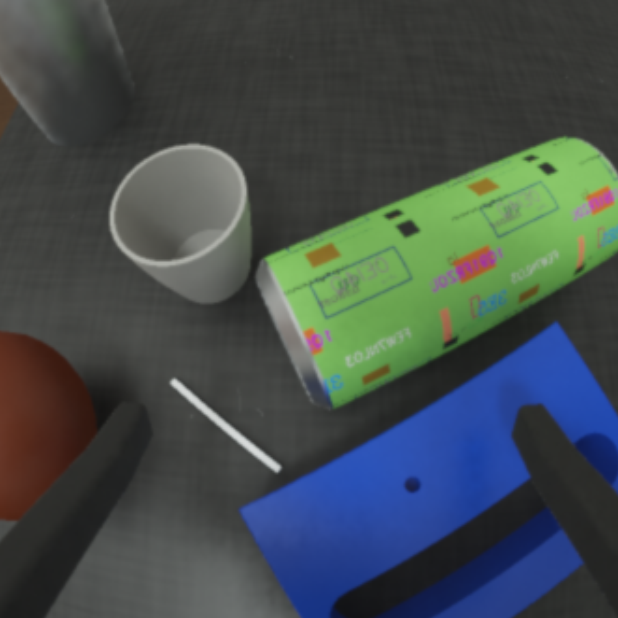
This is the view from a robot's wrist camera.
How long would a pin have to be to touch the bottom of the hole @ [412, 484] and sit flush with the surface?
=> Approx. 0.007m.
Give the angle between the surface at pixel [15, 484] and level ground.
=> Approx. 57 degrees.
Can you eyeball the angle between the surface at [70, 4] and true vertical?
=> Approx. 1 degree.
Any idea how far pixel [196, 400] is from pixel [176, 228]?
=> Approx. 0.070m.
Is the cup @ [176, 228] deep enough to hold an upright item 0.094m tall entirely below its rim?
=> No.
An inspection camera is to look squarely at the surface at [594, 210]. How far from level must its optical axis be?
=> Approx. 60 degrees.
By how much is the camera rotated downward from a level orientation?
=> Approx. 69 degrees.
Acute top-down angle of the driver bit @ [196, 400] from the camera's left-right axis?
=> Approx. 38 degrees.
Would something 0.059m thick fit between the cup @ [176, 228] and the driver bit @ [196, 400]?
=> No.
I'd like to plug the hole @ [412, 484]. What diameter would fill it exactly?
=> Approx. 0.005m.
